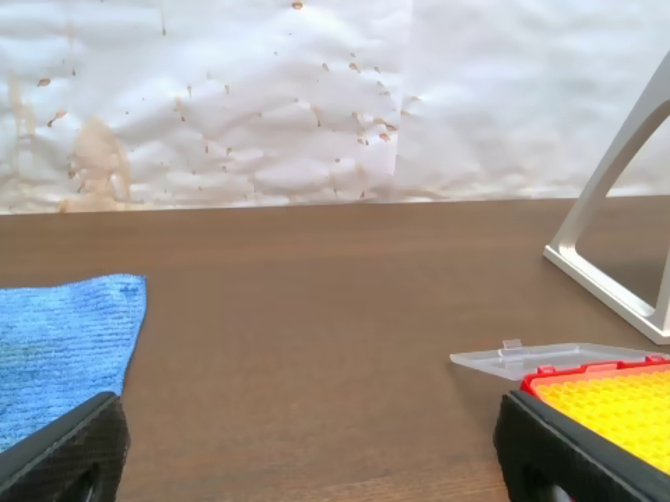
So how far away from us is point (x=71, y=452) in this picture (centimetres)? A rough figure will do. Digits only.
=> 8
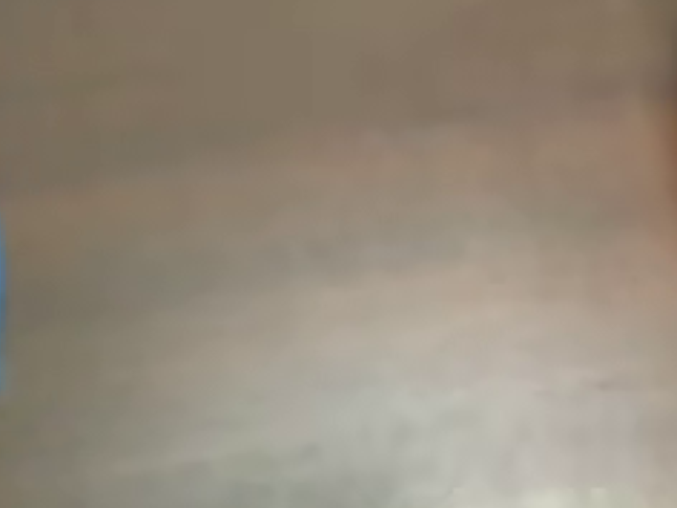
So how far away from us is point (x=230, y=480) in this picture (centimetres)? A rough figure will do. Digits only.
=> 30
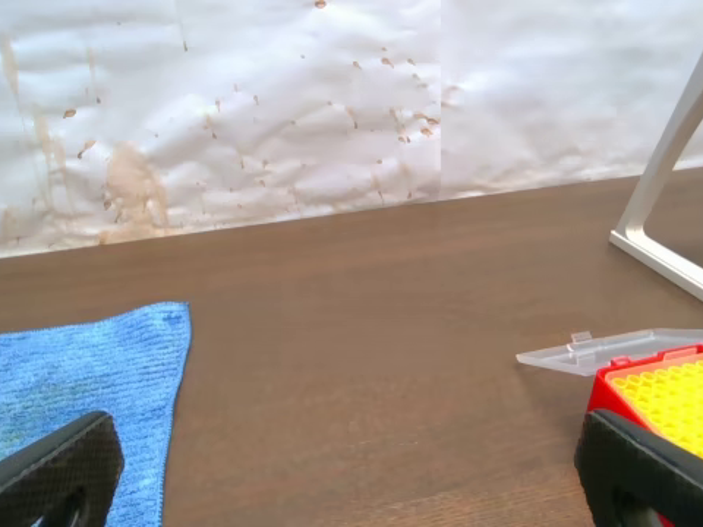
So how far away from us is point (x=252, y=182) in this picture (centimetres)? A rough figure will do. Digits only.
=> 59
